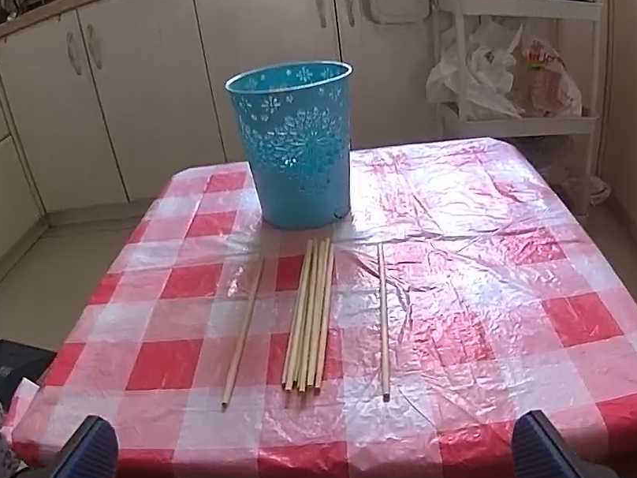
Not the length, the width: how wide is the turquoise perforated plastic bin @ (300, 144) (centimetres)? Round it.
11 centimetres

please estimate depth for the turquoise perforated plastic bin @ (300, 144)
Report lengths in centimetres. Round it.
46 centimetres

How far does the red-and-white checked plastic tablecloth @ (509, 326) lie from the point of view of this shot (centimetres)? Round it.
36 centimetres

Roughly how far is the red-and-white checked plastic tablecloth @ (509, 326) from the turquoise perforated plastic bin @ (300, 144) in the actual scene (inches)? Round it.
10 inches

